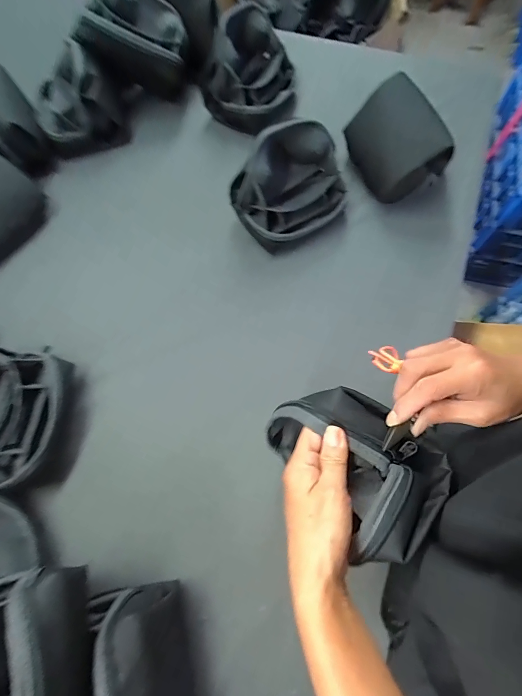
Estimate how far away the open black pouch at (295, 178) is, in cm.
50.2
